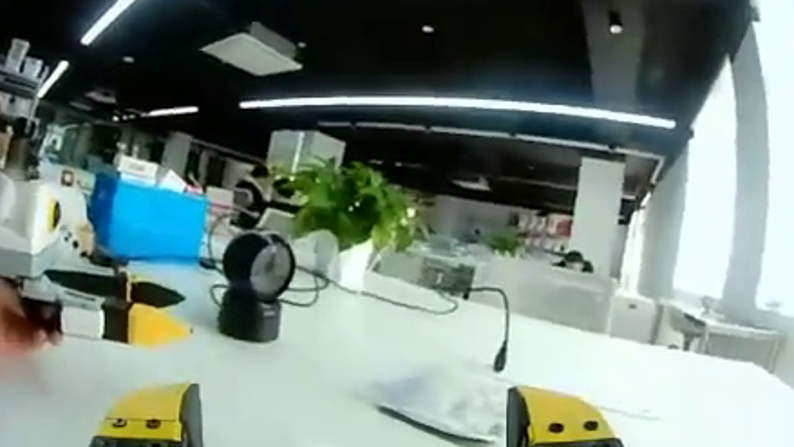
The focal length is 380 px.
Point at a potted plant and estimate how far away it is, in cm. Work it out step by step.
Pixel: (353, 203)
Opposite edges: (307, 167), (381, 249)
Size in the image = √((381 - 307)² + (249 - 167)²) = 110 px
True size ≈ 28.2 cm
Distance from the camera = focal length · true size / size in the image = 380 · 28.2 / 110 = 97.4 cm
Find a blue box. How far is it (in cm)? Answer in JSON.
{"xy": [143, 221], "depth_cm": 63.2}
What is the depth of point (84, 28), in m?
3.659
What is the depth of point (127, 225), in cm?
60.3
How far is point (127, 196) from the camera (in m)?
0.597
